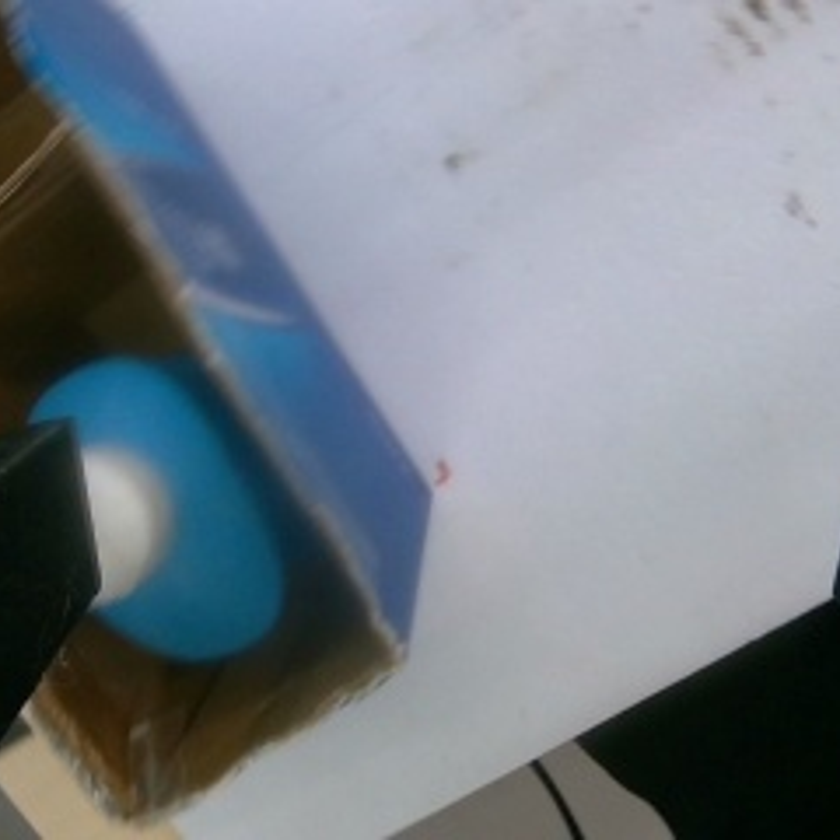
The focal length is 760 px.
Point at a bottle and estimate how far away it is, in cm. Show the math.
Position in the image: (190, 540)
Edge pixels: (119, 357), (211, 655)
Size in the image = √((211 − 119)² + (655 − 357)²) = 312 px
Physical size ≈ 8.0 cm
Distance = focal length × physical size / size in the image = 760 × 8.0 / 312 = 19.5 cm
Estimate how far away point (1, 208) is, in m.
0.185
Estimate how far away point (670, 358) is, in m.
0.330
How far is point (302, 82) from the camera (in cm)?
32.2
